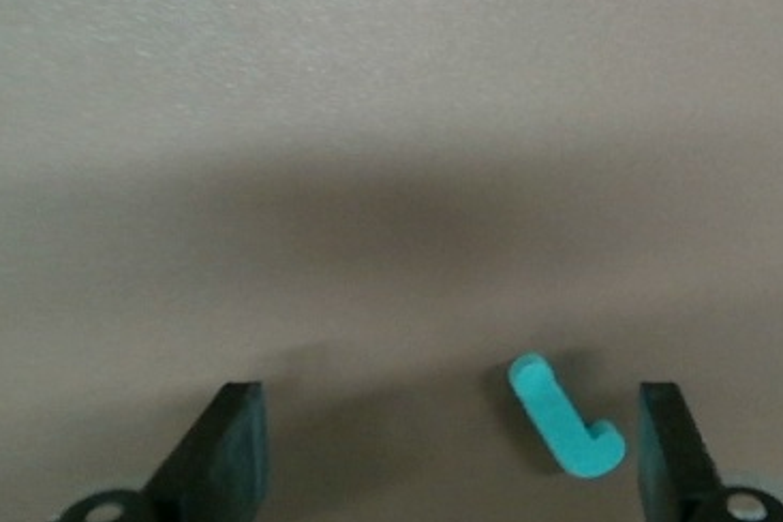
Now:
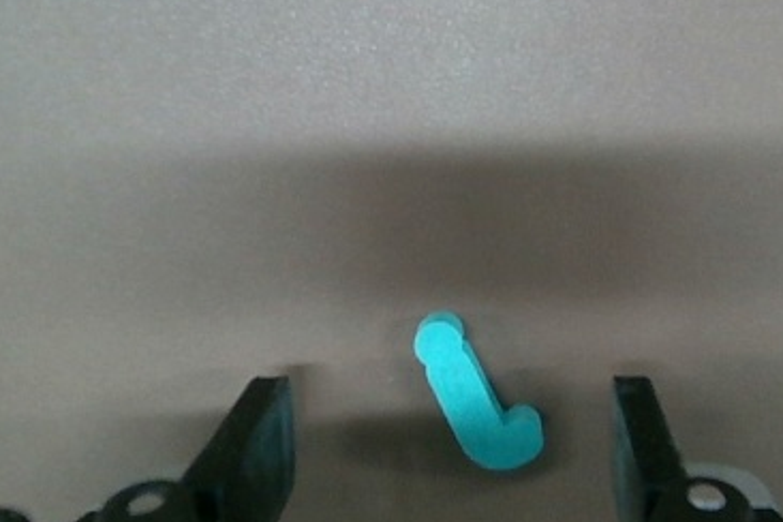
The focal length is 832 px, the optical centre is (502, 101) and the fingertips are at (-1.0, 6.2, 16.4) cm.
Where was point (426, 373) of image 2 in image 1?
[520, 400]
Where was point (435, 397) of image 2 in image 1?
[529, 419]
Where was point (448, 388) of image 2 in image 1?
[541, 412]
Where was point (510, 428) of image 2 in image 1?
[597, 442]
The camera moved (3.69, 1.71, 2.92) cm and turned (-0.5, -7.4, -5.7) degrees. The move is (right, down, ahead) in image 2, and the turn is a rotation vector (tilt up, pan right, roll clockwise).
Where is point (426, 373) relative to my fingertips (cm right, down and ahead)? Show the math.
Same point in image 1: (520, 400)
Lens distortion: small
Without the rotation = (520, 400) rotated by (0.5, 7.4, 5.7) degrees = (598, 400)
Disparity in x = 598 − 426 = 172 px
Pixels from centre = 598 − 502 = 96 px
Depth = (focal length × move right − pixels from centre × move ahead) / disparity = (832 × 3.69 − 96 × 2.92) / 172 = (3070.08 − 280.32) / 172 = 2789.76 / 172 = 16.2 cm
Right of the camera = (x − centre x) × depth / focal length = (426 − 502) × 16.2 / 832 = -1.5 cm
Down from the camera = (y − centre y) × depth / focal length = (373 − 101) × 16.2 / 832 = 5.3 cm
From the fingertips = (right, down, depth) − fingertips = (-1.5, 5.3, 16.2) − (-1.0, 6.2, 16.4) = (-0.5, -0.9, -0.2) cm
Between the fingers? yes
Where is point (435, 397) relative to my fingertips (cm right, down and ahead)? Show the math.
Same point in image 1: (529, 419)
Lens distortion: small
Without the rotation = (529, 419) rotated by (0.5, 7.4, 5.7) degrees = (605, 420)
Disparity in x = 605 − 435 = 170 px
Pixels from centre = 605 − 502 = 103 px
Depth = (focal length × move right − pixels from centre × move ahead) / disparity = (832 × 3.69 − 103 × 2.92) / 170 = (3070.08 − 300.76) / 170 = 2769.32 / 170 = 16.3 cm
Right of the camera = (x − centre x) × depth / focal length = (435 − 502) × 16.3 / 832 = -1.3 cm
Down from the camera = (y − centre y) × depth / focal length = (397 − 101) × 16.3 / 832 = 5.8 cm
From the fingertips = (right, down, depth) − fingertips = (-1.3, 5.8, 16.3) − (-1.0, 6.2, 16.4) = (-0.3, -0.4, -0.1) cm
Between the fingers? yes
